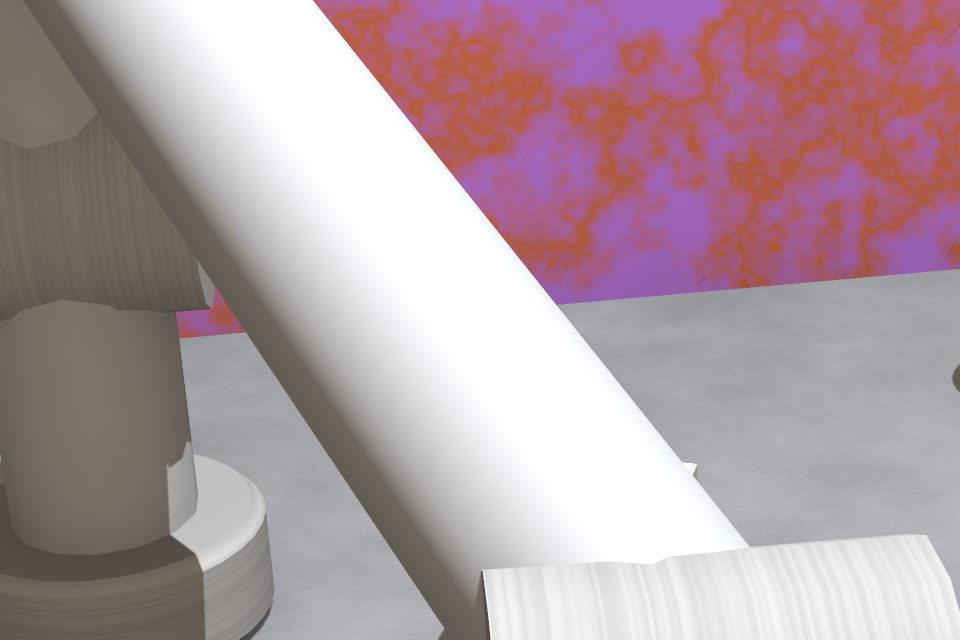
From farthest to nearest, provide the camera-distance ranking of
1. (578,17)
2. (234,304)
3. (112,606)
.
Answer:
1. (578,17)
2. (112,606)
3. (234,304)

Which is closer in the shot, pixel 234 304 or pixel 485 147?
pixel 234 304

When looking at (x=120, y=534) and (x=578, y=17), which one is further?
(x=578, y=17)

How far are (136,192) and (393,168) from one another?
0.508 feet

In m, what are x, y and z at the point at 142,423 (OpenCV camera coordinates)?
(-0.095, 0.029, 0.615)

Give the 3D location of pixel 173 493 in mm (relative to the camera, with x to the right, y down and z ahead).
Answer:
(-89, 50, 629)

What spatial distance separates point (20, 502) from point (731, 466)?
240mm

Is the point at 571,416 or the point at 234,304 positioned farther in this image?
the point at 234,304

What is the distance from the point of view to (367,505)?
0.42 m

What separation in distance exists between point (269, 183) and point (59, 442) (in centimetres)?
19.5

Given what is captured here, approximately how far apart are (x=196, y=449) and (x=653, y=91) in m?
0.23

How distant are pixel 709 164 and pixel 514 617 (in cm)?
51.9

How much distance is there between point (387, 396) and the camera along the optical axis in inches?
16.15

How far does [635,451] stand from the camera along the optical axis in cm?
39.5

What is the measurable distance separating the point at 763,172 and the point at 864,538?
48.7 cm

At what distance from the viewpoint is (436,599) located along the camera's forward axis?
1.326 ft

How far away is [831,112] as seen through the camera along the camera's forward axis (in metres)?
0.86

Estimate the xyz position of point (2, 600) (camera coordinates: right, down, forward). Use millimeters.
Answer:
(-134, 79, 612)

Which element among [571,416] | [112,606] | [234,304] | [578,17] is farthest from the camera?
[578,17]

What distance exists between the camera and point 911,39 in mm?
850

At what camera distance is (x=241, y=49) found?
0.46 metres

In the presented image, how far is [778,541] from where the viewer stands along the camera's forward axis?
67.8 cm

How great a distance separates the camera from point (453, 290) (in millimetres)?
417
